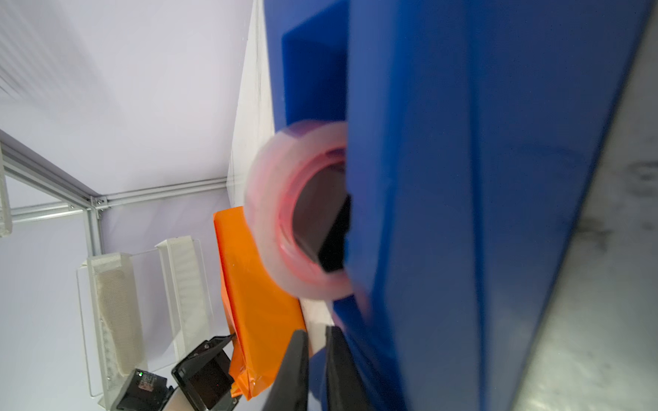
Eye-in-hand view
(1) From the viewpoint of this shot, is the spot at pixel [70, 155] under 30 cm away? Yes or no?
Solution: no
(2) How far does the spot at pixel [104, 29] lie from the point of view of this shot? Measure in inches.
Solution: roughly 10.6 in
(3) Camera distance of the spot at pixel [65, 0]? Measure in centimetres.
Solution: roughly 23.1 cm
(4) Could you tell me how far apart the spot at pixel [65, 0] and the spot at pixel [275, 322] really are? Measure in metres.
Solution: roughly 0.383 m
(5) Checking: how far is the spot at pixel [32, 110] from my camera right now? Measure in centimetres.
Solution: roughly 34.3 cm
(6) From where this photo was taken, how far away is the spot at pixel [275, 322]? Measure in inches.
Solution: roughly 11.4 in
